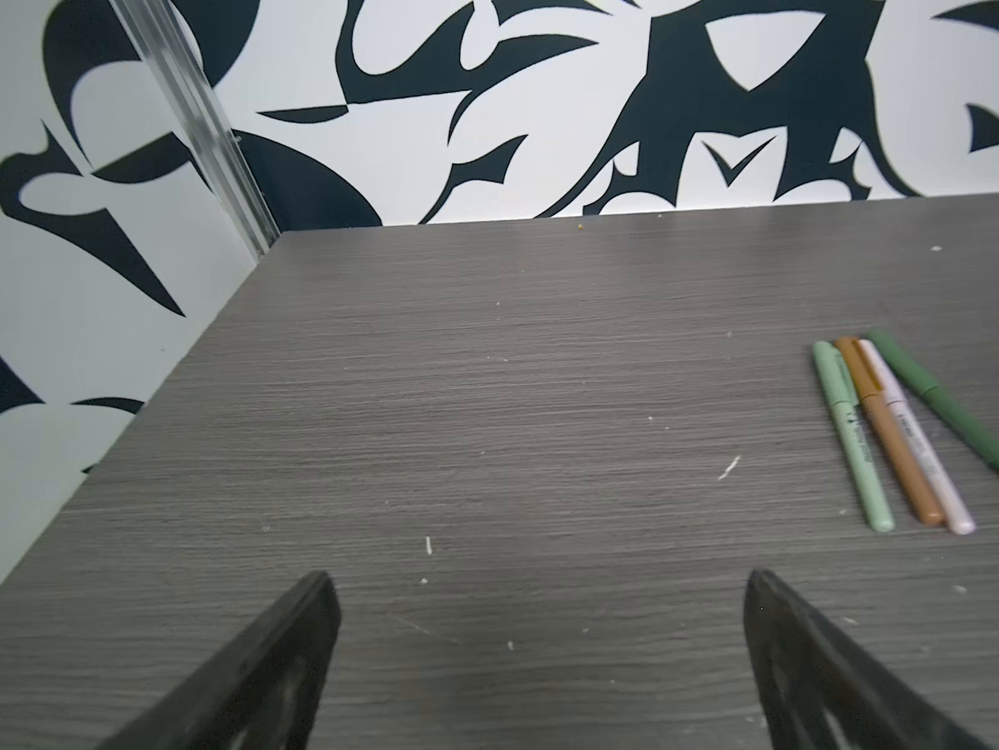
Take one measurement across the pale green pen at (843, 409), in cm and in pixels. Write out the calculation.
Real size ≈ 13.6 cm
Opposite edges: (823, 341), (881, 532)
Apparent size = sqrt((881 - 823)^2 + (532 - 341)^2) = 200 px
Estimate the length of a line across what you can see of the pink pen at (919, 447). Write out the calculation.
Real size ≈ 13.5 cm
Opposite edges: (860, 339), (966, 533)
Apparent size = sqrt((966 - 860)^2 + (533 - 339)^2) = 221 px
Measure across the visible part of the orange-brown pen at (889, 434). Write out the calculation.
Real size ≈ 13.4 cm
Opposite edges: (841, 337), (934, 524)
Apparent size = sqrt((934 - 841)^2 + (524 - 337)^2) = 209 px
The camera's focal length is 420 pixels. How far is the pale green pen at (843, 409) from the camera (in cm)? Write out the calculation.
Depth = focal length * real size / apparent size = 420 * 13.6 / 200 = 28.6 cm
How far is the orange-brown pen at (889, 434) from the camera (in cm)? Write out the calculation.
Depth = focal length * real size / apparent size = 420 * 13.4 / 209 = 26.9 cm
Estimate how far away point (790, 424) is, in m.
0.28
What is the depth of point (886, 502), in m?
0.23
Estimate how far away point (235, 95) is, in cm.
46.1
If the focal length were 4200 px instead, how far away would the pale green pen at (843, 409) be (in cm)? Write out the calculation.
Depth = focal length * real size / apparent size = 4200 * 13.6 / 200 = 285.6 cm
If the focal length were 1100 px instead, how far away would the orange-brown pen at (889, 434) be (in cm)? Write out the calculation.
Depth = focal length * real size / apparent size = 1100 * 13.4 / 209 = 70.5 cm
